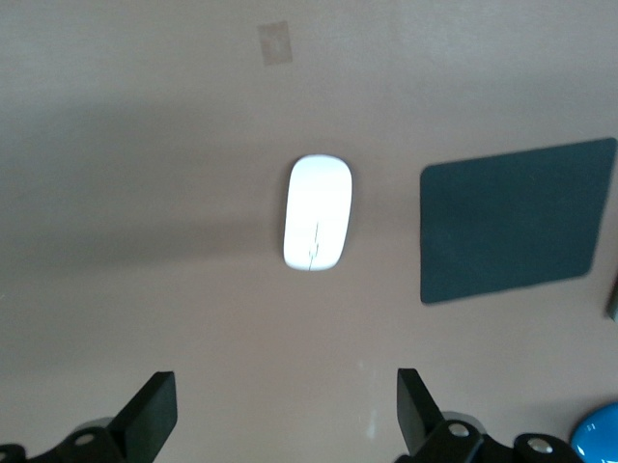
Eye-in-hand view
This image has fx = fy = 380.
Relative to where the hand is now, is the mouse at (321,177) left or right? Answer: right
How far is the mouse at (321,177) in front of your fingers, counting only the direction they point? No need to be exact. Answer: 0.18 m
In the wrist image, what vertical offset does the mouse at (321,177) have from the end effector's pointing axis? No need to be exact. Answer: 0.10 m up
